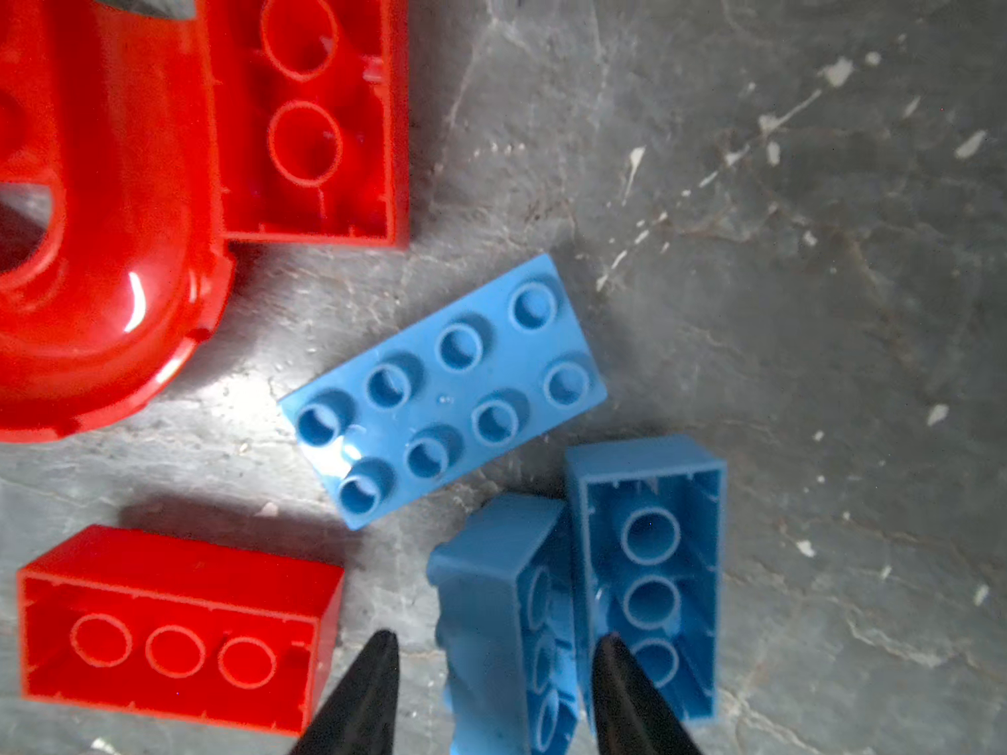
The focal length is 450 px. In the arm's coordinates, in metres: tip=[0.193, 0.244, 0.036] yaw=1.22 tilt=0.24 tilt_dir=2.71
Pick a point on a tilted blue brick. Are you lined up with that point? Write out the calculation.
Tilted blue brick: pixel (487, 586)
Where the gripper would land: (496, 652)
Offset right in the picture ≈ -0.002 m
Offset up in the picture ≈ 0.016 m
Picture right, in the arm's axes = (cos(yaw), sin(yaw)) = (cos(1.22), sin(1.22)) = (0.344, 0.939)
Picture up, in the arm's axes = (-sin(yaw), cos(yaw)) = (-0.939, 0.344)
Move = offset right * picture right + offset up * picture up = -0.002 * (0.344, 0.939) + 0.016 * (-0.939, 0.344) = (-0.016, 0.004) m
Goal = tip + move = (0.193, 0.244) + (-0.016, 0.004) = (0.177, 0.248) m
Length of the move = sqrt((-0.016)^2 + 0.004^2) = 0.016 m
Lined up (within 0.02 m)? 0.016 < 0.02, so yes
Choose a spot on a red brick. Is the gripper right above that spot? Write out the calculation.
Red brick: pixel (178, 621)
Where the gripper would land: (496, 652)
Offset right in the picture ≈ -0.072 m
Offset up in the picture ≈ 0.000 m
Picture right, in the arm's axes = (cos(yaw), sin(yaw)) = (cos(1.22), sin(1.22)) = (0.344, 0.939)
Picture up, in the arm's axes = (-sin(yaw), cos(yaw)) = (-0.939, 0.344)
Move = offset right * picture right + offset up * picture up = -0.072 * (0.344, 0.939) + 0.000 * (-0.939, 0.344) = (-0.025, -0.068) m
Goal = tip + move = (0.193, 0.244) + (-0.025, -0.068) = (0.168, 0.176) m
Length of the move = sqrt((-0.025)^2 + (-0.068)^2) = 0.072 m
Lined up (within 0.02 m)? 0.072 >= 0.02, so no
